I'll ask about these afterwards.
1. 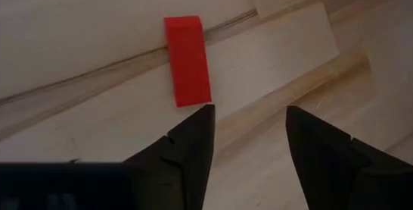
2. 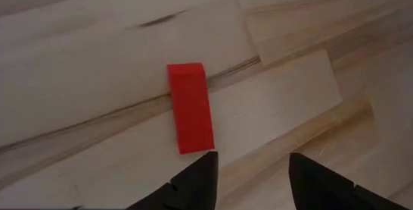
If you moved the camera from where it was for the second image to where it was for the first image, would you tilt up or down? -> down
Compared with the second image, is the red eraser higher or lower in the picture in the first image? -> higher
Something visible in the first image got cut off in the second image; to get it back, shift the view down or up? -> down
